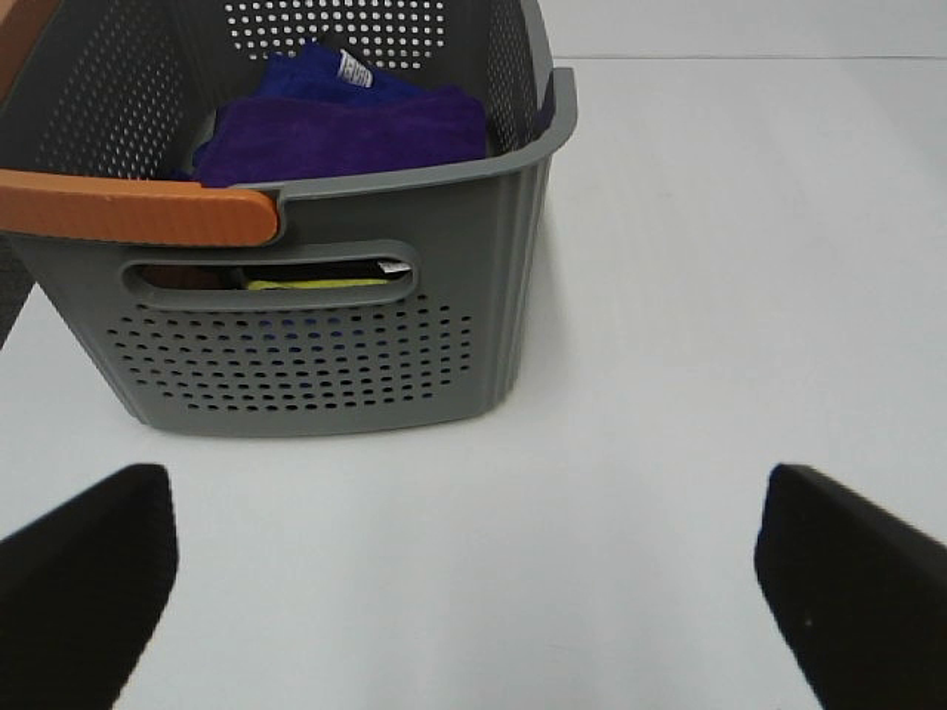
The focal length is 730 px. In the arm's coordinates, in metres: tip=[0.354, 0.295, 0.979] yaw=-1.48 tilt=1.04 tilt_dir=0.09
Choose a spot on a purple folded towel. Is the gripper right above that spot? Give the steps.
Purple folded towel: at (348, 132)
Going straight down, the gripper lands: below the image
Gap right in the image ≈ -0.074 m
Gap up in the image ≈ 0.333 m
Image right, in the arm's axes = (cos(yaw), sin(yaw)) = (cos(-1.48), sin(-1.48)) = (0.091, -0.996)
Image up, in the arm's axes = (-sin(yaw), cos(yaw)) = (0.996, 0.091)
Move = gap right × image right + gap up × image up = -0.074 × (0.091, -0.996) + 0.333 × (0.996, 0.091) = (0.325, 0.104) m
Target = tip + move = (0.354, 0.295) + (0.325, 0.104) = (0.679, 0.399) m
Length of the move = √(0.325² + 0.104²) = 0.341 m
Lined up (within 0.02 m)? 0.341 ≥ 0.02, so no
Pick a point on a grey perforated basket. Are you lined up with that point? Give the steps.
Grey perforated basket: at (327, 317)
Going straight down, the gripper lands: below the image
Gap right in the image ≈ -0.060 m
Gap up in the image ≈ 0.154 m
Image right, in the arm's axes = (cos(yaw), sin(yaw)) = (cos(-1.48), sin(-1.48)) = (0.091, -0.996)
Image up, in the arm's axes = (-sin(yaw), cos(yaw)) = (0.996, 0.091)
Move = gap right × image right + gap up × image up = -0.060 × (0.091, -0.996) + 0.154 × (0.996, 0.091) = (0.148, 0.074) m
Target = tip + move = (0.354, 0.295) + (0.148, 0.074) = (0.502, 0.369) m
Length of the move = √(0.148² + 0.074²) = 0.165 m
Lined up (within 0.02 m)? 0.165 ≥ 0.02, so no
